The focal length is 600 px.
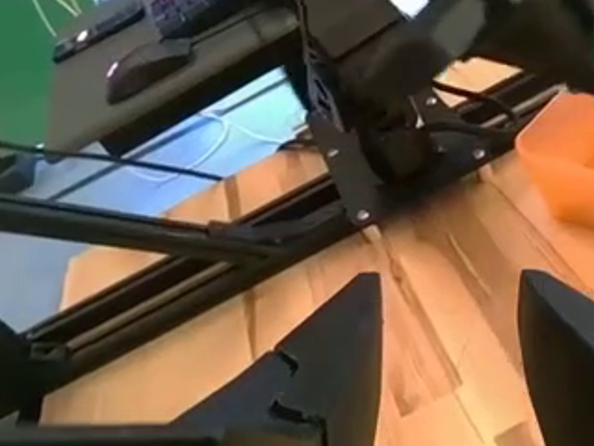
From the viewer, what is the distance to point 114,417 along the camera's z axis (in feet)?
1.60

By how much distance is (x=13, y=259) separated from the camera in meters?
2.52

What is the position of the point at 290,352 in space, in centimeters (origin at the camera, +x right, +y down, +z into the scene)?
(0.0, 1.6, 7.5)

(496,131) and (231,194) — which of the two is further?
(231,194)

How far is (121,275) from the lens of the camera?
0.60 m

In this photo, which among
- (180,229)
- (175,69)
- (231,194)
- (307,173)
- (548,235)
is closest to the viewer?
(548,235)

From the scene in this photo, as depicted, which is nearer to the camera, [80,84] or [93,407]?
[93,407]

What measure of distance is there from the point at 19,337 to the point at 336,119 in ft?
1.00

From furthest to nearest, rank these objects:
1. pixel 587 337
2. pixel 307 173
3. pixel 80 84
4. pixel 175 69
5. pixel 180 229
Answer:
pixel 80 84 > pixel 175 69 > pixel 307 173 > pixel 180 229 > pixel 587 337

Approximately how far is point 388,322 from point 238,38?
495 millimetres

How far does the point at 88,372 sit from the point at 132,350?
41 mm

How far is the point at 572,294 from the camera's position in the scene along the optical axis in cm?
8.8

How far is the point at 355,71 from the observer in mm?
410

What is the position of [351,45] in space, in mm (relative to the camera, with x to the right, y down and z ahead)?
(39, -123, 412)

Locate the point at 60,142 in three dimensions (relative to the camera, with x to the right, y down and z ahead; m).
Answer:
(-0.276, -0.098, 0.766)

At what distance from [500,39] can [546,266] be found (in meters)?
0.18

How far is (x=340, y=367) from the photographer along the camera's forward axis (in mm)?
70

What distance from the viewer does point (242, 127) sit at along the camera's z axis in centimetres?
233.5

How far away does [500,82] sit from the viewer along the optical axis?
1.758ft

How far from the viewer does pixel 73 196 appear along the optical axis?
2.76 meters

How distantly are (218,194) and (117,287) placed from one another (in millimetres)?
145

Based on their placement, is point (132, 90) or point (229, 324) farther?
point (132, 90)

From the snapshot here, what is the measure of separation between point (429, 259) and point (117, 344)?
0.27 metres
